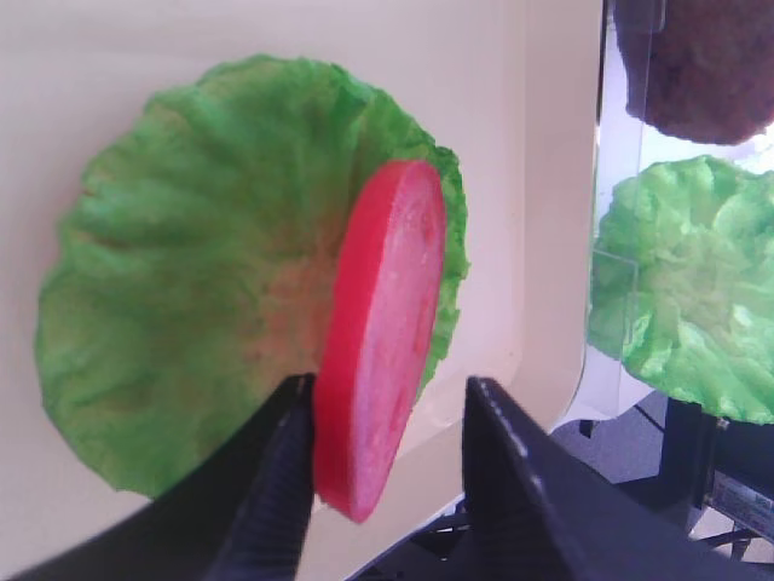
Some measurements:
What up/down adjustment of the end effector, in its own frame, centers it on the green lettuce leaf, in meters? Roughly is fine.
up by 0.01

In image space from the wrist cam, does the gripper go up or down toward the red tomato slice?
up

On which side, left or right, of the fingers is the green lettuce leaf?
left

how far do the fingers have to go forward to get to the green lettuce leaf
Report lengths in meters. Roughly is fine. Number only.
0.02

